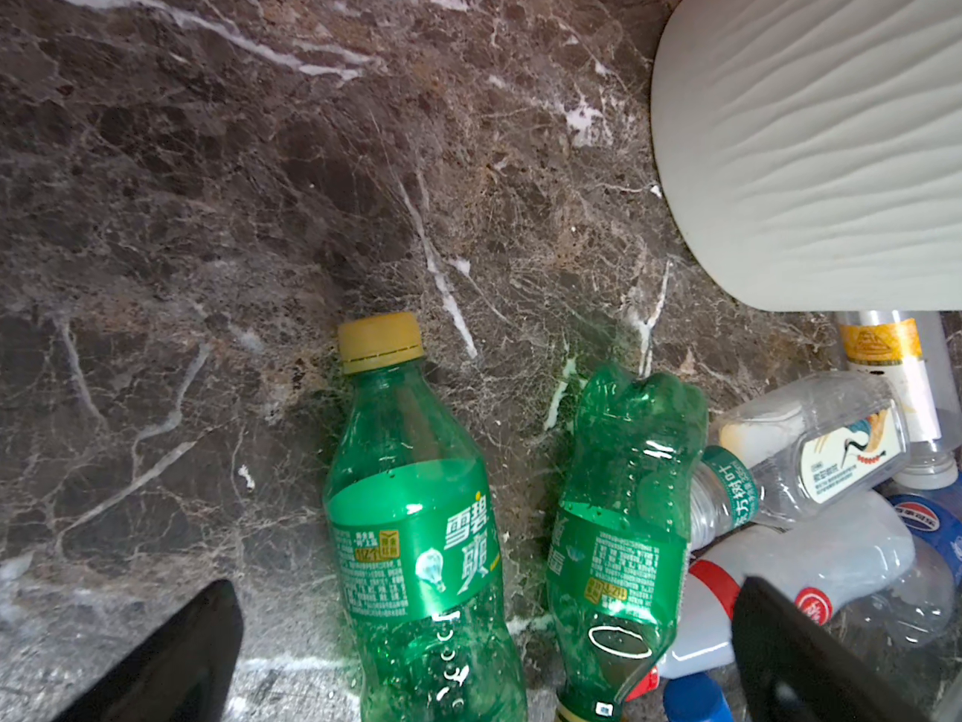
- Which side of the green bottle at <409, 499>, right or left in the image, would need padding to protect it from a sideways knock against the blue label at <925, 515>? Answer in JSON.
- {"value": "right"}
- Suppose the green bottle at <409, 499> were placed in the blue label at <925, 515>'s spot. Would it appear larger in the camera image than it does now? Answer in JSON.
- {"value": "no"}
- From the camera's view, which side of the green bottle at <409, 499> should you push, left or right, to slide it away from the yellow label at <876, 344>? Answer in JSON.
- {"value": "right"}
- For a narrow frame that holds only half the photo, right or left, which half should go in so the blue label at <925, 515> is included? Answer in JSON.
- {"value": "right"}
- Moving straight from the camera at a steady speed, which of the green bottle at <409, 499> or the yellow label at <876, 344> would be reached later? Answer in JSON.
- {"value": "the yellow label"}
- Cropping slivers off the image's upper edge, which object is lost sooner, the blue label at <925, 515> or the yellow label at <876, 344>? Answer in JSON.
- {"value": "the yellow label"}
